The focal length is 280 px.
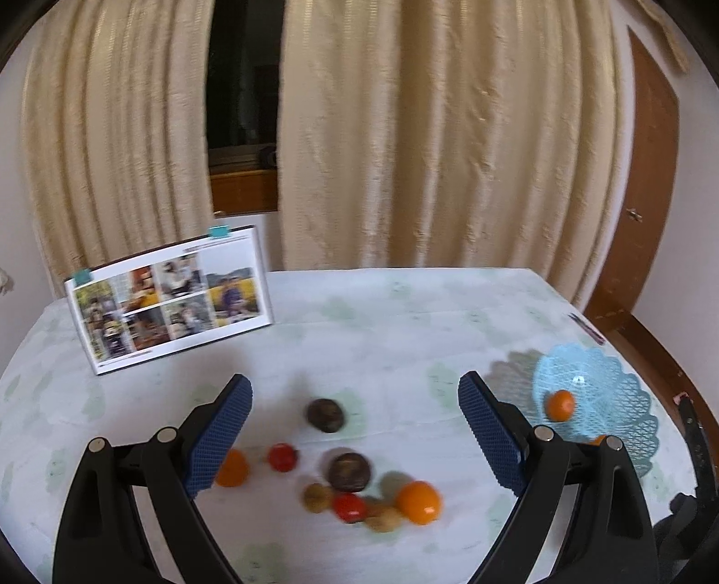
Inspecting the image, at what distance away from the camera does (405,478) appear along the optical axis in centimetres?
21.6

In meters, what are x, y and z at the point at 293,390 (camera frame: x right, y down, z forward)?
(-0.074, 0.111, 0.299)

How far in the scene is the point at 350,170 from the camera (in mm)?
586

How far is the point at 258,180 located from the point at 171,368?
511mm

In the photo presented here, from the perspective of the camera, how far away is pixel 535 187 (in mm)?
683

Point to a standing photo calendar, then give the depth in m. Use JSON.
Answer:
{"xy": [171, 298], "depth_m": 0.307}

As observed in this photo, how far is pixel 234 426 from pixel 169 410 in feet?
0.817

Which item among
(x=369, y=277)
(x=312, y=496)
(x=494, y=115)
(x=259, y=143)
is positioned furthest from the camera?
(x=259, y=143)

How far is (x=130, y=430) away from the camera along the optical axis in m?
0.209

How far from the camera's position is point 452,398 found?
29.9 cm

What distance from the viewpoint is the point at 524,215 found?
74.3 cm

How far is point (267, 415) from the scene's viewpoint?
0.266m

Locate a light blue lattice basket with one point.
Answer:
(623, 403)

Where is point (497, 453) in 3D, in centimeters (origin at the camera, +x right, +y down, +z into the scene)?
(4.5, 5.2, 7.2)

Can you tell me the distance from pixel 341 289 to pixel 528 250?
0.711 metres

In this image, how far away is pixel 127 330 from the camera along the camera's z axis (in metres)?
0.278

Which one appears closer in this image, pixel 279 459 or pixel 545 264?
pixel 279 459

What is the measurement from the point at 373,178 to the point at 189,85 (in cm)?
46.9

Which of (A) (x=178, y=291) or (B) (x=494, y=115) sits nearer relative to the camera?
(A) (x=178, y=291)
